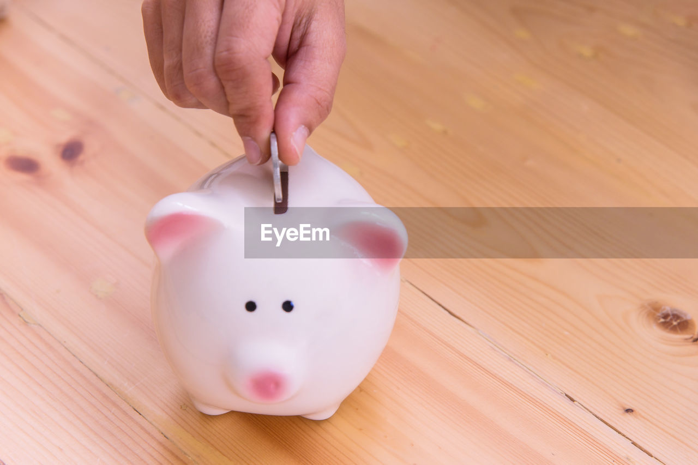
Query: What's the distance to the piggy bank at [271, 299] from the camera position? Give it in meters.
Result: 0.355
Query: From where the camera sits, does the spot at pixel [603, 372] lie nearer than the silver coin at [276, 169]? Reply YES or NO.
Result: NO
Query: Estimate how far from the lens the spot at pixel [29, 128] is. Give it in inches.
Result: 20.6
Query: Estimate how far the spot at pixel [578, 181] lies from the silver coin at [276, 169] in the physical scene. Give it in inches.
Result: 8.8
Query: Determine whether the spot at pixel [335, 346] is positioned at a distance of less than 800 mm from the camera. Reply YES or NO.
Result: YES
